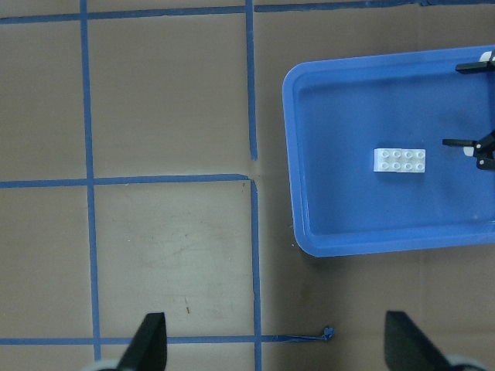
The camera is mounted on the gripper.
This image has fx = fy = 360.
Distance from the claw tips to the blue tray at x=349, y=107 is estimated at 16.2 in.
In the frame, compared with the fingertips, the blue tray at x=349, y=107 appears higher.
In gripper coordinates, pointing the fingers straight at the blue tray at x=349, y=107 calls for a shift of 5.2 in to the right and 5.2 in up.
